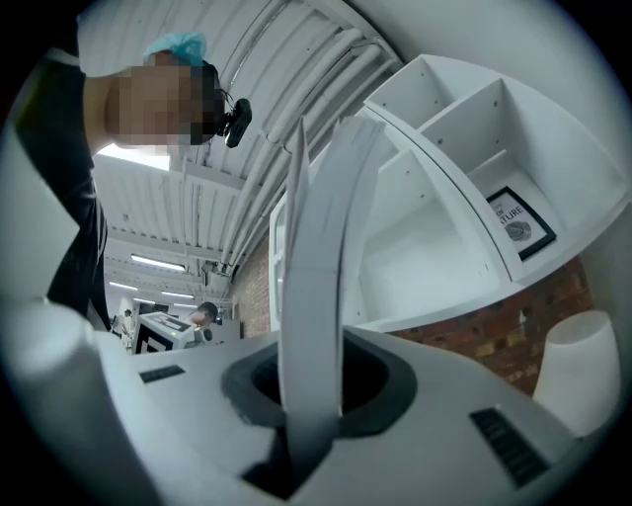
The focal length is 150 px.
Input: I want to know how far the spot at pixel (428,287) is from the camera. Reply in plain English.
Output: The estimated depth of the spot at pixel (428,287) from the camera is 39 cm.
Input: I want to know how far the spot at pixel (191,240) is from the camera. Reply in plain English.
Output: The estimated depth of the spot at pixel (191,240) from the camera is 232 cm.
Input: I want to know how far the spot at pixel (223,237) is from the camera. Reply in plain English.
Output: The estimated depth of the spot at pixel (223,237) from the camera is 244 cm.
Input: I want to know how far the spot at pixel (259,176) is from the camera. Reply in plain English.
Output: The estimated depth of the spot at pixel (259,176) from the camera is 123 cm.
Input: I want to know how far the spot at pixel (436,229) is from the camera. Reply in plain English.
Output: The estimated depth of the spot at pixel (436,229) from the camera is 39 cm.
Input: I want to know how far the spot at pixel (312,118) is from the camera. Reply in plain English.
Output: The estimated depth of the spot at pixel (312,118) from the camera is 83 cm.
Input: Depth of the spot at pixel (235,333) from the viewer? Reply in plain English.
Output: The spot at pixel (235,333) has a depth from the camera of 198 cm.
